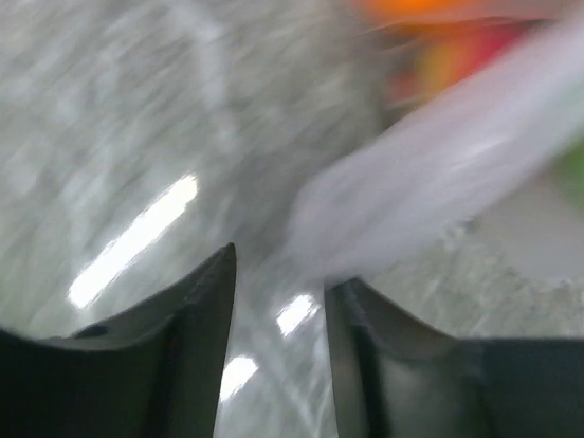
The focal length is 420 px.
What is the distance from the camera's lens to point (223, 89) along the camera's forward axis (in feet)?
0.74

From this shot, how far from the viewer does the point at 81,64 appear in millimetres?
214

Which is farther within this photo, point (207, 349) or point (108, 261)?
point (108, 261)

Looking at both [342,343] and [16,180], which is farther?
[16,180]

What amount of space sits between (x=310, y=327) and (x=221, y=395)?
0.208 ft

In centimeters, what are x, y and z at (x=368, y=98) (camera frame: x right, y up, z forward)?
(4.5, 7.0, 24.0)

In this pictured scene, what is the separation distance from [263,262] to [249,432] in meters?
0.10

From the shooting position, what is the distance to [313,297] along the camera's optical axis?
243 mm

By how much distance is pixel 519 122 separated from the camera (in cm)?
10.6

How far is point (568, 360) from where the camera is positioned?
33 millimetres

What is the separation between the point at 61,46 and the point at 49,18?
15mm

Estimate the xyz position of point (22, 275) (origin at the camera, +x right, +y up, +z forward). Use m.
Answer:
(-0.141, -0.030, 0.217)

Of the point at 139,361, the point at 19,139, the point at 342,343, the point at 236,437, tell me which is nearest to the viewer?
the point at 139,361

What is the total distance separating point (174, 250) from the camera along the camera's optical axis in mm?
229

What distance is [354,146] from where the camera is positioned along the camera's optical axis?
0.24 meters

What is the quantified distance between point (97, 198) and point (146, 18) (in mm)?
100

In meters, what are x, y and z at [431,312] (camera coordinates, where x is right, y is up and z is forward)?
(0.086, -0.058, 0.256)

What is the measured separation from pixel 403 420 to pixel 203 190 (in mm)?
192

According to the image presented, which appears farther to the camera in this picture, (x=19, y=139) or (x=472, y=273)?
(x=472, y=273)

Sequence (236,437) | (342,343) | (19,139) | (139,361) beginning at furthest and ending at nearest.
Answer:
(236,437) > (19,139) > (342,343) > (139,361)

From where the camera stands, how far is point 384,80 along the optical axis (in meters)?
0.24

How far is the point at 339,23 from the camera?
0.769 feet

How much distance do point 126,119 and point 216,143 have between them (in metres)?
0.05
